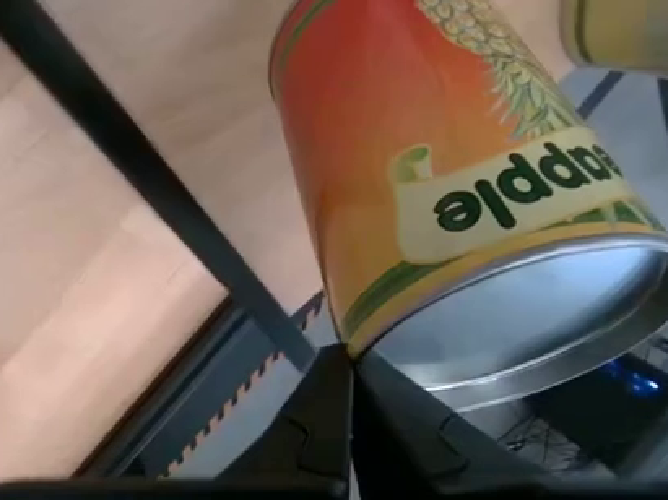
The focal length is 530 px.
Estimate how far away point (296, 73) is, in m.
0.129
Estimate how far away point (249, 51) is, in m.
0.175
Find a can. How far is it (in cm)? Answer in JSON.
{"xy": [507, 270], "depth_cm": 9.0}
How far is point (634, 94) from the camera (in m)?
1.790
